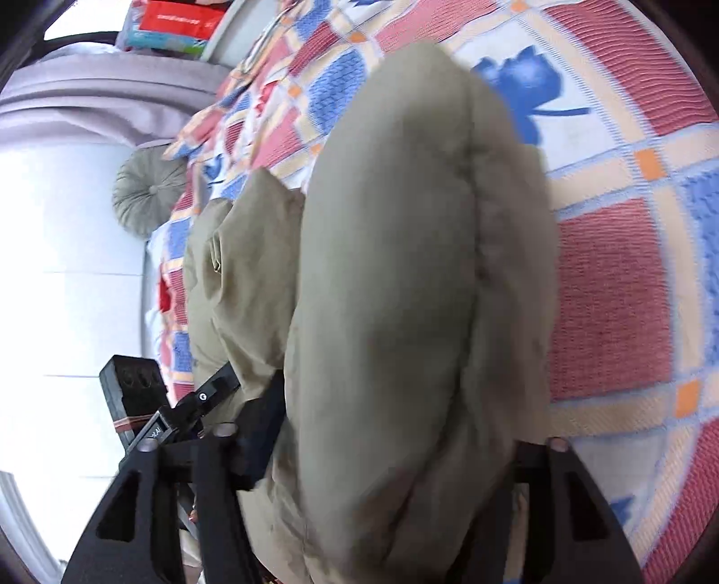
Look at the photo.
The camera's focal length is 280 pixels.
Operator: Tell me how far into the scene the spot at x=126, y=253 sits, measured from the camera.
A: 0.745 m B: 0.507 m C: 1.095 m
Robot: A
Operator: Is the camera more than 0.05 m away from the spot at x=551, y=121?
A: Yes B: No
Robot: A
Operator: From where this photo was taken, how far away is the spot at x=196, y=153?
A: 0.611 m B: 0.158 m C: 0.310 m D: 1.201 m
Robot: A
